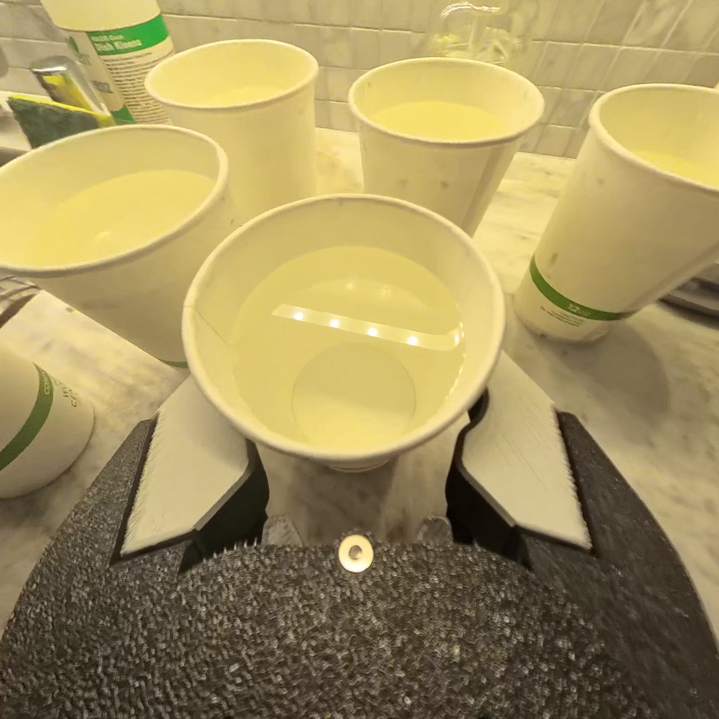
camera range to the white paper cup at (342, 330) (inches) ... 4.8
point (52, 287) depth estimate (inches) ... 3.8
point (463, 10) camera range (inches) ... 8.0
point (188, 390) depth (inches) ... 3.7
